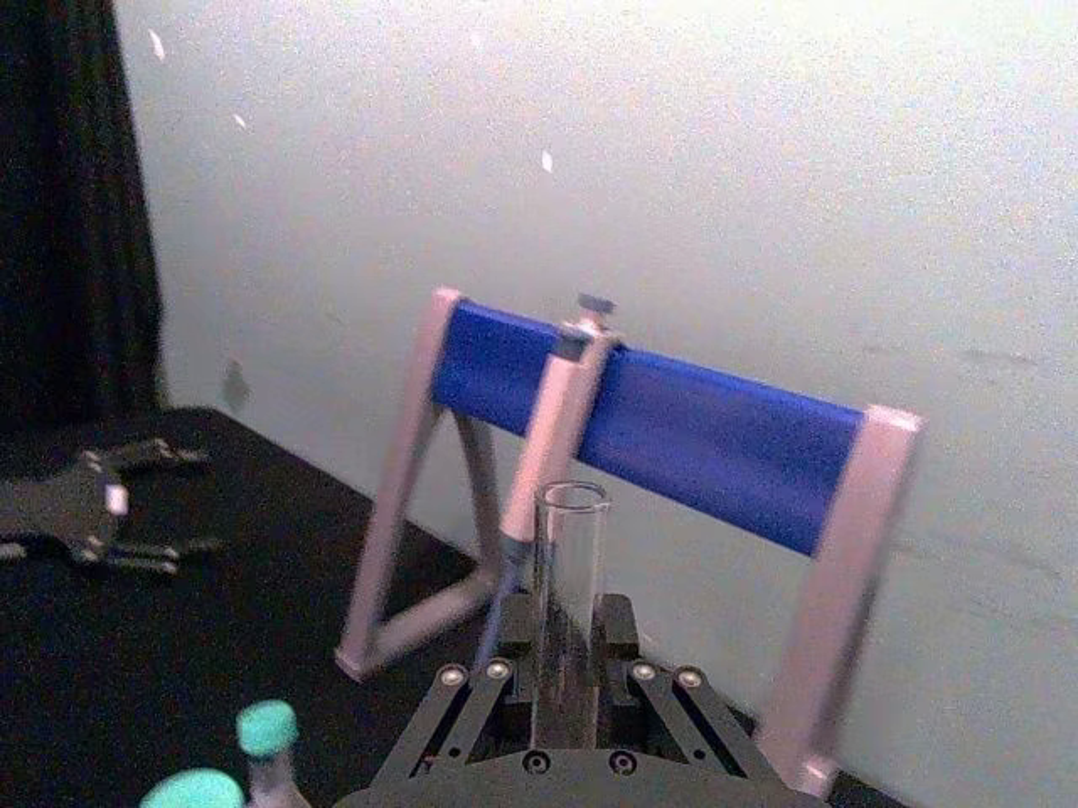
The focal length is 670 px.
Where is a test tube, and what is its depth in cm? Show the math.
Location: (570, 517)
Edges: (536, 614), (597, 616)
Apparent size = √((597 − 536)² + (616 − 614)²) = 61 px
Physical size ≈ 1.3 cm
Distance = focal length × physical size / apparent size = 670 × 1.3 / 61 = 14.3 cm
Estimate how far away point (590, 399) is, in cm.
35.8
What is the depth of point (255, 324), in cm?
80.7
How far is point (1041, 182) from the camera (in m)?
0.316
